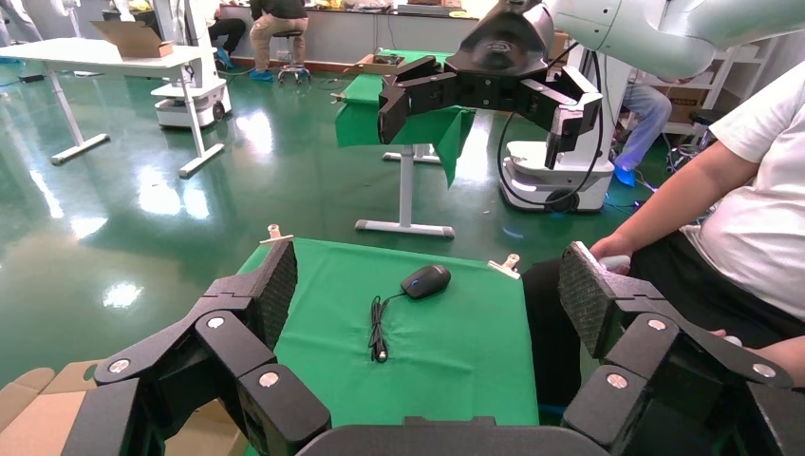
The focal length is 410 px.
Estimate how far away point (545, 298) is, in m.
0.83
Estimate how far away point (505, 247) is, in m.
2.31
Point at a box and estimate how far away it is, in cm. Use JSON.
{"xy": [43, 396], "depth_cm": 59.2}
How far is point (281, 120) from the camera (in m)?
3.96
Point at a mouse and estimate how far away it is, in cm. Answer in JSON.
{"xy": [426, 282], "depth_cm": 82.3}
